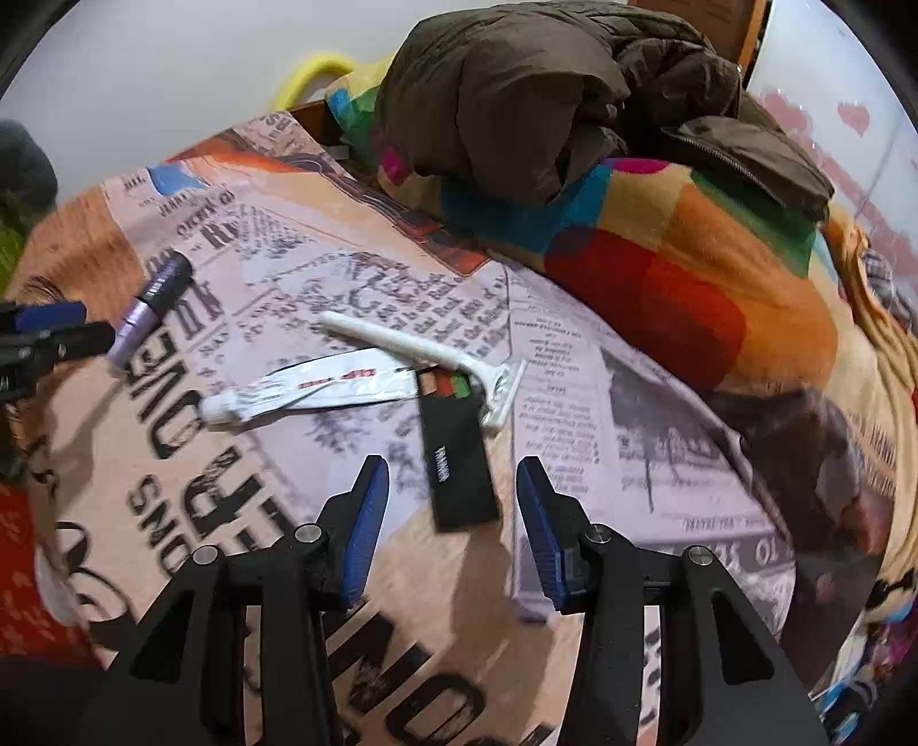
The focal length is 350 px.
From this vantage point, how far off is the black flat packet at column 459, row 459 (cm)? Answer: 14.3 cm.
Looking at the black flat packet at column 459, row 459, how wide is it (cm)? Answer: 2.5 cm.
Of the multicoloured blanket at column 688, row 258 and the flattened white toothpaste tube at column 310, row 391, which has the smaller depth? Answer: The flattened white toothpaste tube.
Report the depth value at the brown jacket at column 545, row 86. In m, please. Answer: 0.136 m.
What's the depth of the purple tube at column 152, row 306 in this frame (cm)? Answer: 16.1 cm.
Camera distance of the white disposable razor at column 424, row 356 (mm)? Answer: 160 mm.
